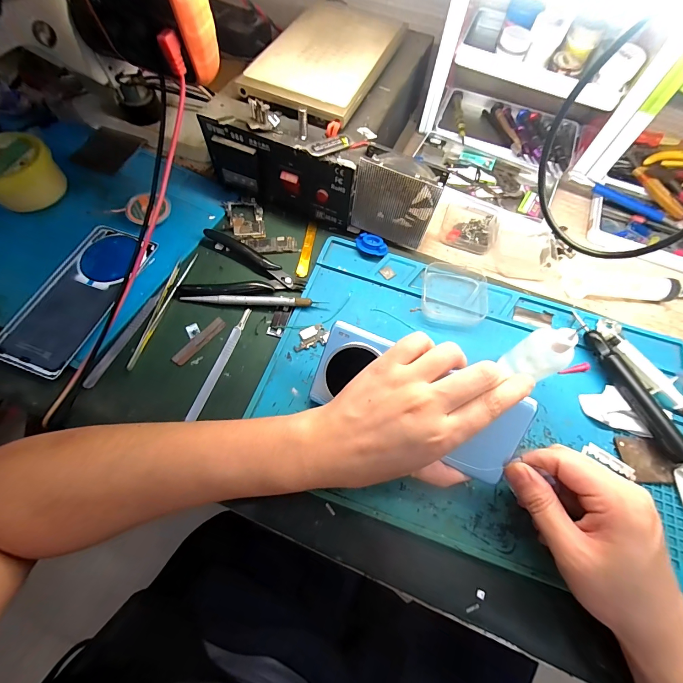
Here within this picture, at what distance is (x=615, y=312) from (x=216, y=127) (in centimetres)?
45.2

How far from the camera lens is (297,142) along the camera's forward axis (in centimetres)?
30.8

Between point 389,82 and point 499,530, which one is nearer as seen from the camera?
point 499,530

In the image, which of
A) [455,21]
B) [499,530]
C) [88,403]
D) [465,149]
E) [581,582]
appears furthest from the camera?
[465,149]

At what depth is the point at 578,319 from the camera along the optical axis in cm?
32.9

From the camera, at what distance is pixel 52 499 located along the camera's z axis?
0.194 m

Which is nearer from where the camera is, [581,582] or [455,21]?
[581,582]

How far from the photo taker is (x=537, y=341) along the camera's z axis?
0.852ft

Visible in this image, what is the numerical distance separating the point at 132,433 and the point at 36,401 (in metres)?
0.137

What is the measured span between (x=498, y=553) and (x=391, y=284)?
0.821ft

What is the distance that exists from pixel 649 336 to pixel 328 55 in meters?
0.435

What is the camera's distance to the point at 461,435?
217 mm

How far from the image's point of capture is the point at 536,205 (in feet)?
1.315

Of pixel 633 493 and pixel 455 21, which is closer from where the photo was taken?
pixel 633 493

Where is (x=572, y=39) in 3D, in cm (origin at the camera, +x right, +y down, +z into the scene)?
(25.4, -33.2, 36.4)

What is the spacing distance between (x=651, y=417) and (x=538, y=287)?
0.155m

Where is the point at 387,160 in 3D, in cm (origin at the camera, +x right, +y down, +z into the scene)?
(4.3, -16.5, 30.3)

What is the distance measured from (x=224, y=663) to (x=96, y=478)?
322mm

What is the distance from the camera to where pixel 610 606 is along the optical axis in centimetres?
19.4

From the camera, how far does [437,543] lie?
9.90 inches

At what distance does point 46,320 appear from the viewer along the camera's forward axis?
320 mm

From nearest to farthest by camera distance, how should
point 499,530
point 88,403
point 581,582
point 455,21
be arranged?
point 581,582 → point 499,530 → point 88,403 → point 455,21

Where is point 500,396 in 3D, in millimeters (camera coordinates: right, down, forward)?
(108, 37, 224)
